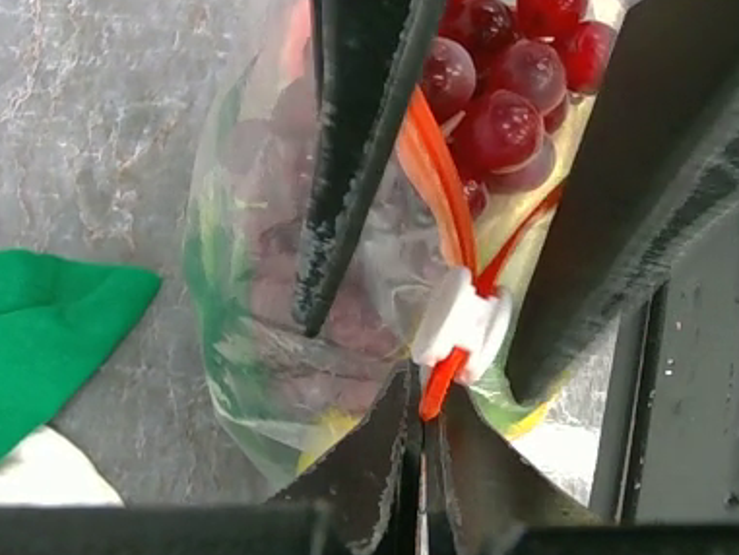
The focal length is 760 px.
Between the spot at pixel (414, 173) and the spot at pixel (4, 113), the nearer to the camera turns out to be the spot at pixel (414, 173).
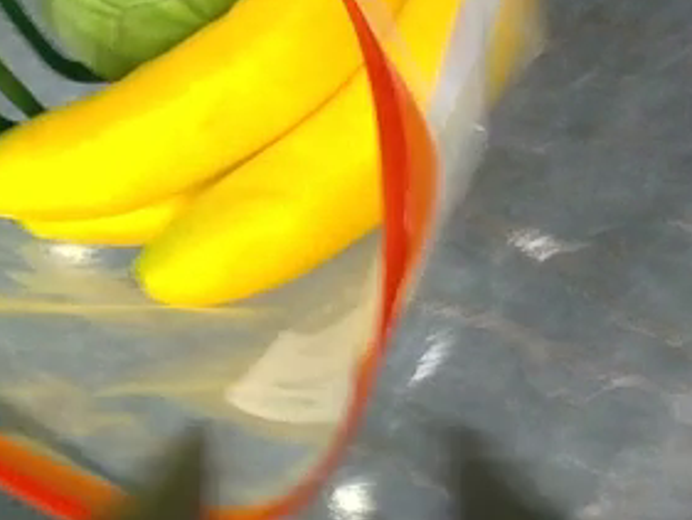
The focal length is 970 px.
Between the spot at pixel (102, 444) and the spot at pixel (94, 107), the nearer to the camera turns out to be the spot at pixel (94, 107).
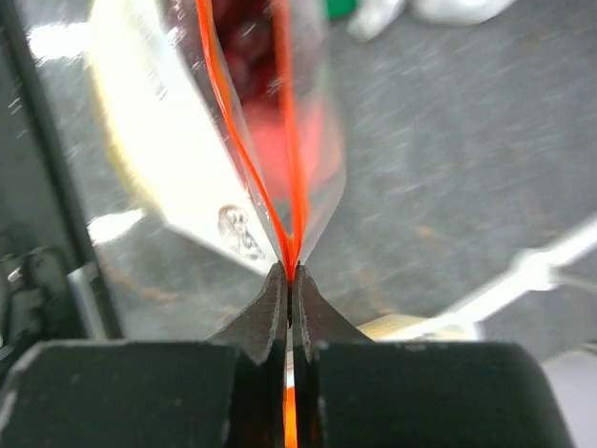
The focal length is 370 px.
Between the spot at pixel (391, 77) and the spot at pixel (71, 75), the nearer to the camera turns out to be the spot at pixel (71, 75).
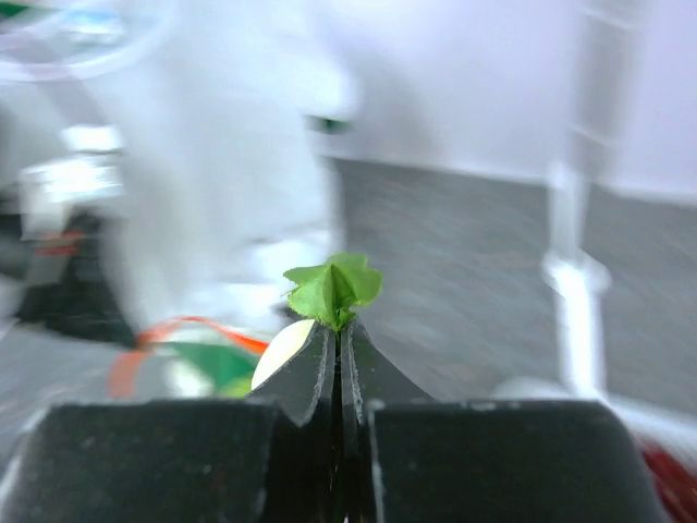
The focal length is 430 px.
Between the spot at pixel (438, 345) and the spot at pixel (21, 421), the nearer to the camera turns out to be the spot at pixel (438, 345).
